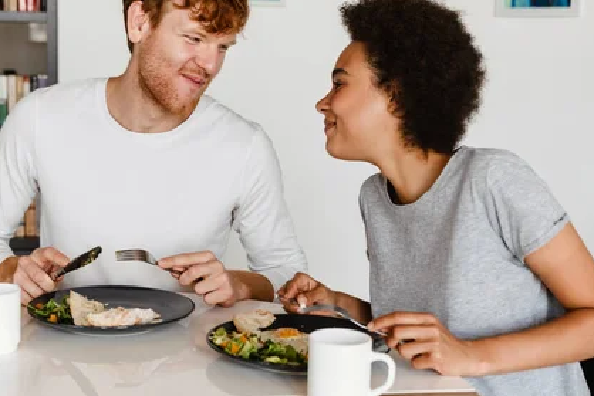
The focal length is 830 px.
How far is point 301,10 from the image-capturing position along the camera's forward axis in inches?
131

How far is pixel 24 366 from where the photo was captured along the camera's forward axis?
117 centimetres

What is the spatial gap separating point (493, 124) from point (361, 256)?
763 millimetres

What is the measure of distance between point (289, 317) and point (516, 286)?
0.38m

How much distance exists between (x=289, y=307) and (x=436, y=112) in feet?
1.44

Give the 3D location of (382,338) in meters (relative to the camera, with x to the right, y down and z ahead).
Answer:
(0.13, 0.21, 1.27)

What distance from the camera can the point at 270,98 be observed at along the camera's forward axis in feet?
11.0

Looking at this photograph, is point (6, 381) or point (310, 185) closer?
point (6, 381)

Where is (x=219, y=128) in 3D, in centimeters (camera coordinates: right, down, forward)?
(-18, -16, 194)

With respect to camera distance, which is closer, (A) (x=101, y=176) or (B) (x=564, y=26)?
(A) (x=101, y=176)

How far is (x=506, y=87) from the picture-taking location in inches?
130

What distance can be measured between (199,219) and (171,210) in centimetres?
7

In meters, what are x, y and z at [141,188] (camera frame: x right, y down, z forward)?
(-0.35, -0.02, 1.84)

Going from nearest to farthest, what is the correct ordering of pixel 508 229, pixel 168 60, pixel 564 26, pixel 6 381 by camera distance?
pixel 6 381, pixel 508 229, pixel 168 60, pixel 564 26

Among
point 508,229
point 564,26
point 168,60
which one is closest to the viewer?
point 508,229

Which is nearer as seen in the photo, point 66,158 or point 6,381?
point 6,381

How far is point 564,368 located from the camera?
1.43 meters

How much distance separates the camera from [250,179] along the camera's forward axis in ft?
6.36

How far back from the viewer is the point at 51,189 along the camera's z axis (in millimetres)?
1852

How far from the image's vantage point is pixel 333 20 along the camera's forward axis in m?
3.34

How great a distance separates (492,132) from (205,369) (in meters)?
2.39

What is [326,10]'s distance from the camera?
3333 millimetres

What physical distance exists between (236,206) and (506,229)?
0.77 m
